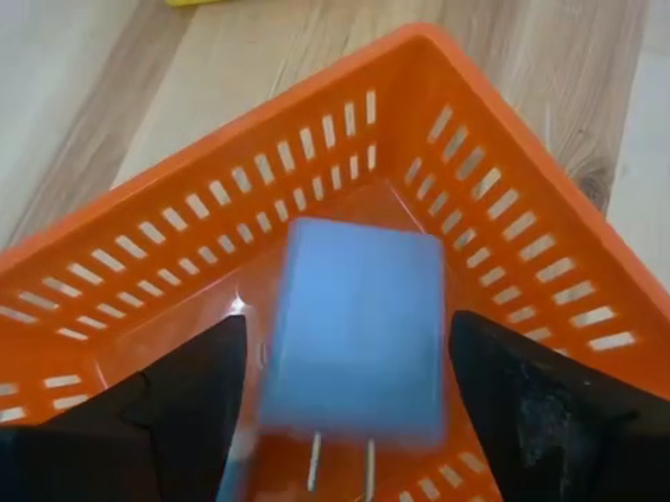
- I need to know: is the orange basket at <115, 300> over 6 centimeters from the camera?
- yes
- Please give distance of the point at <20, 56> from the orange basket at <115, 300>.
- roughly 12.7 centimeters
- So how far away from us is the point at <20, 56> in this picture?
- roughly 18.3 centimeters
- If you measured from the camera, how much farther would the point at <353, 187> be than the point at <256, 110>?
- roughly 5.0 centimeters
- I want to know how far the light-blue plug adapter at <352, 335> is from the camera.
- roughly 11.9 centimeters
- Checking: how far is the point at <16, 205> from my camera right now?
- roughly 16.5 centimeters
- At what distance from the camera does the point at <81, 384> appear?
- roughly 13.9 centimeters
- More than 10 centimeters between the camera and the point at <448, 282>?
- yes
